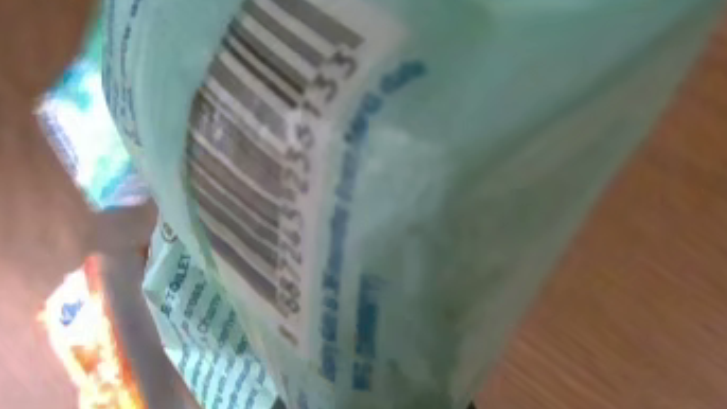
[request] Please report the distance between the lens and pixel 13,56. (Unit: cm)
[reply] about 32.2 centimeters
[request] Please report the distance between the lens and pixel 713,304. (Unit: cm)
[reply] about 16.7 centimeters
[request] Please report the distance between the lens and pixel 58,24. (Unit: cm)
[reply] about 30.1 centimeters
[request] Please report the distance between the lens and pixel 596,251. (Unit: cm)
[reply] about 18.1 centimeters
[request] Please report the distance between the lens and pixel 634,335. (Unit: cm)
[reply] about 17.8 centimeters
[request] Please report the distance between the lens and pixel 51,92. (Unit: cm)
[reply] about 25.3 centimeters
